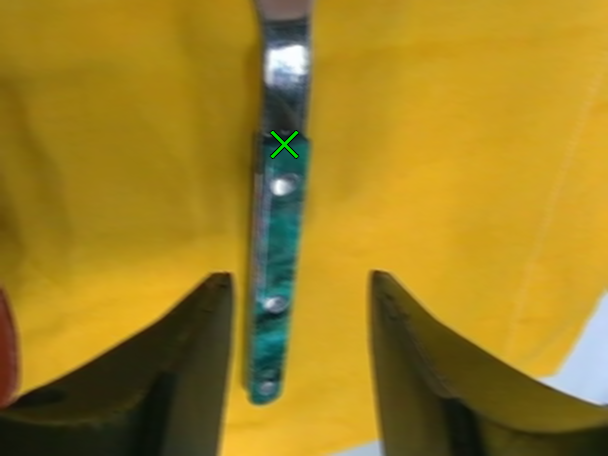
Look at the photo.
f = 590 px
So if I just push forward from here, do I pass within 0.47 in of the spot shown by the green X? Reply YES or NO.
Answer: NO
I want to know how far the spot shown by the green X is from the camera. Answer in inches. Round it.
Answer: Roughly 6 in
